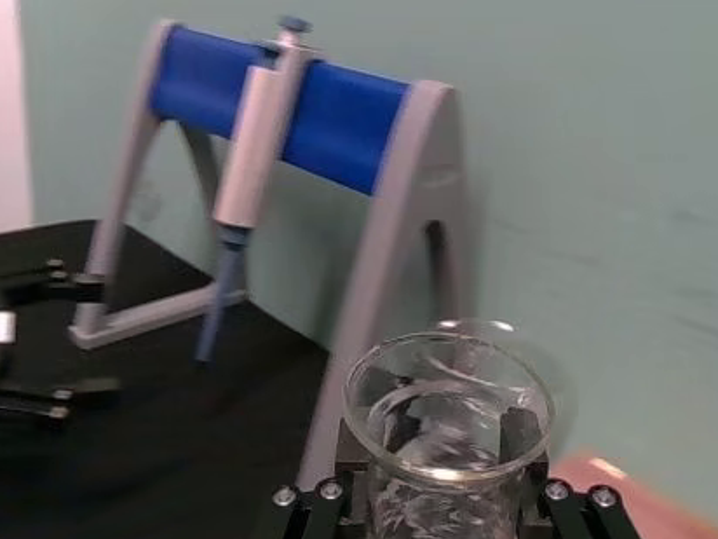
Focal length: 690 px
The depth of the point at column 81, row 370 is 58 cm.
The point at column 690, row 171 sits 37 cm from the camera.
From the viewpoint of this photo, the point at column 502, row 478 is 14 cm away.
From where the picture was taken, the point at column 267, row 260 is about 68 cm away.
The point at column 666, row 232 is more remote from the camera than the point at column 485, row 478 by 25 cm.
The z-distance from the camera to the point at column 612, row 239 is 42 cm.
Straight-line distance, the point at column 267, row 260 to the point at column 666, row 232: 40 cm.
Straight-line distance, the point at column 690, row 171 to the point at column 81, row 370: 48 cm.
